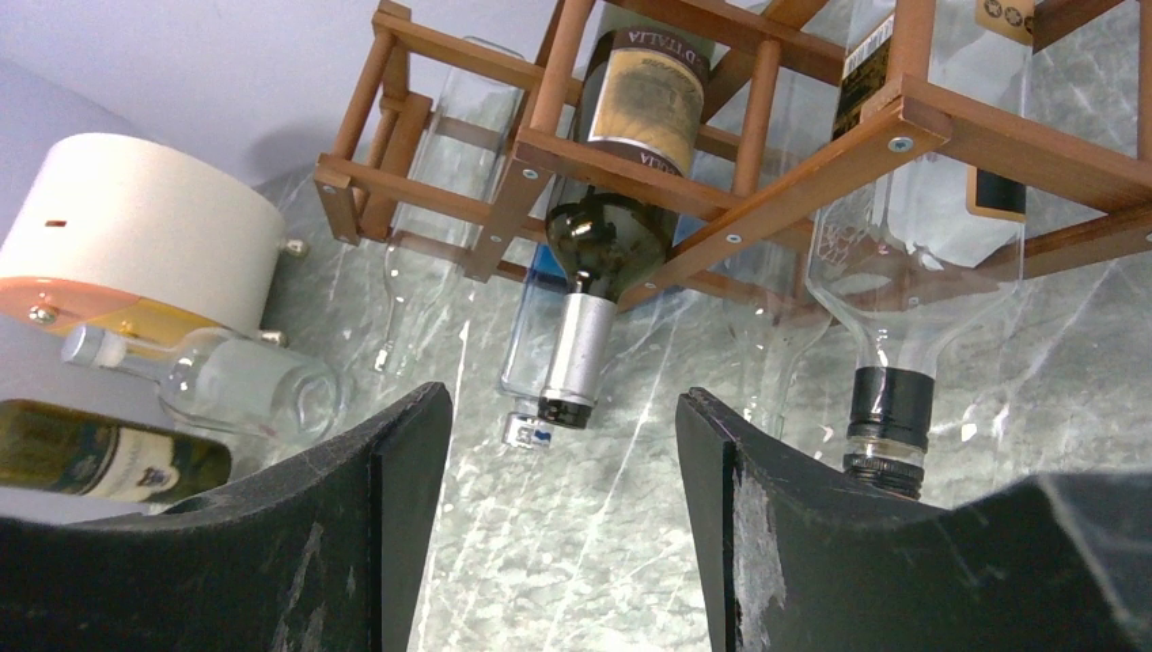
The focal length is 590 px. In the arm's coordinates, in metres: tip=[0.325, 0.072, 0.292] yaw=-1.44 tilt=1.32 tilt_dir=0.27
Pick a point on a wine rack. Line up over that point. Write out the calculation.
Wine rack: at (917, 121)
Where the gripper would land: (794, 507)
Error right in the image ≈ 0.096 m
Error up in the image ≈ 0.087 m
Image right, in the arm's axes = (cos(yaw), sin(yaw)) = (cos(-1.44), sin(-1.44)) = (0.130, -0.991)
Image up, in the arm's axes = (-sin(yaw), cos(yaw)) = (0.991, 0.130)
Move = error right × image right + error up × image up = 0.096 × (0.130, -0.991) + 0.087 × (0.991, 0.130) = (0.099, -0.084) m
New position = tip + move = (0.325, 0.072) + (0.099, -0.084) = (0.424, -0.012) m
Distance to move = √(0.099² + (-0.084)²) = 0.130 m
Lined up already (within 0.02 m)? 0.130 ≥ 0.02, so no
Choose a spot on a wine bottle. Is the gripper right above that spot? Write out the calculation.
Wine bottle: at (641, 101)
Where the gripper would land: (794, 507)
Error right in the image ≈ -0.016 m
Error up in the image ≈ 0.192 m
Image right, in the arm's axes = (cos(yaw), sin(yaw)) = (cos(-1.44), sin(-1.44)) = (0.130, -0.991)
Image up, in the arm's axes = (-sin(yaw), cos(yaw)) = (0.991, 0.130)
Move = error right × image right + error up × image up = -0.016 × (0.130, -0.991) + 0.192 × (0.991, 0.130) = (0.188, 0.041) m
New position = tip + move = (0.325, 0.072) + (0.188, 0.041) = (0.513, 0.113) m
Distance to move = √(0.188² + 0.041²) = 0.192 m
Lined up (within 0.02 m)? 0.192 ≥ 0.02, so no
